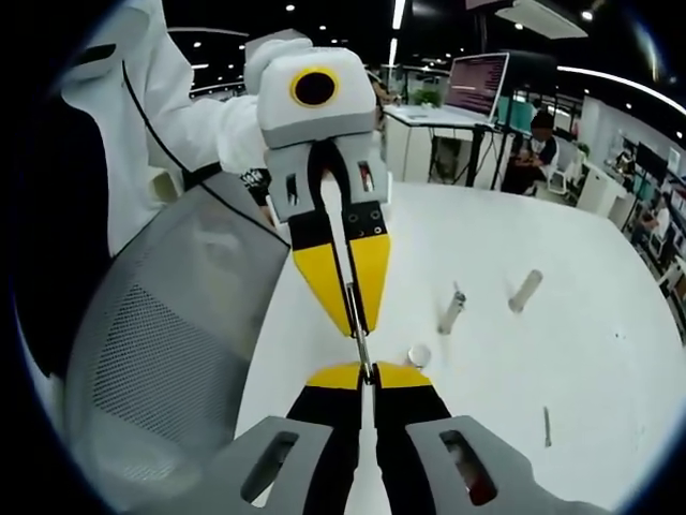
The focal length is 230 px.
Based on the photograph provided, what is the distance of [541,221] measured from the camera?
0.430 metres

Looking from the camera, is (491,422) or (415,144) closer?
(491,422)

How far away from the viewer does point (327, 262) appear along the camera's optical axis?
0.112 meters

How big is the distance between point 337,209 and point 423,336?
30.4cm

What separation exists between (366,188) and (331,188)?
0.427 m

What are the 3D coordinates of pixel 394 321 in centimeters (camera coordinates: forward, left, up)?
(25.9, -4.4, -6.9)

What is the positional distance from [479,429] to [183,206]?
320 mm

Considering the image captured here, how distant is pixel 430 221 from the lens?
41.5cm

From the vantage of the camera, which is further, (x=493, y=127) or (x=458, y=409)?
(x=493, y=127)

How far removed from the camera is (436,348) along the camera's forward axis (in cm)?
23.1

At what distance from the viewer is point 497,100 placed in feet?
1.295

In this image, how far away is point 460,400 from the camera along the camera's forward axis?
7.19 inches

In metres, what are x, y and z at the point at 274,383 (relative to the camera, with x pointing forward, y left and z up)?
(0.202, 0.086, -0.126)

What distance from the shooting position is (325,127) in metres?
0.126

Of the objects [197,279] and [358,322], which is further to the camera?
[197,279]

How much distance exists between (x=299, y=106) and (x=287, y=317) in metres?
0.230

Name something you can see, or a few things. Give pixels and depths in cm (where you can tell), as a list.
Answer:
- thin cotter pin [355,317]: 11.2 cm
- mesh office chair [160,344]

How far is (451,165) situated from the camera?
2116mm
